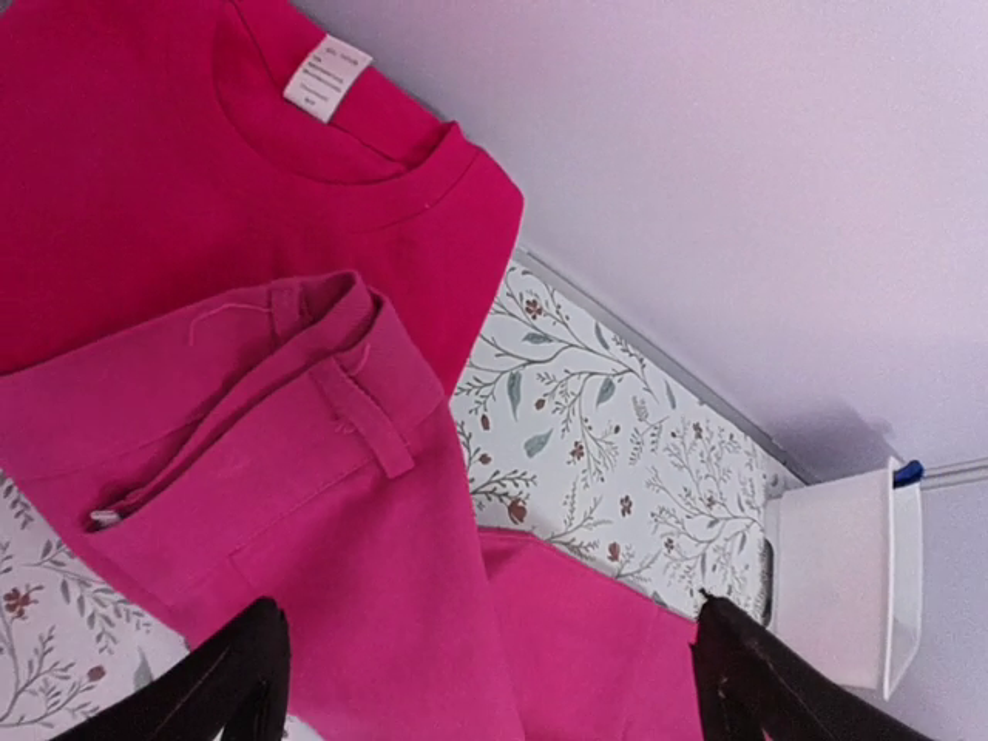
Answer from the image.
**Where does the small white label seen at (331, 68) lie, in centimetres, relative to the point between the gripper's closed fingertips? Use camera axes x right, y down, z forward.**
(-7.0, -18.1, 10.5)

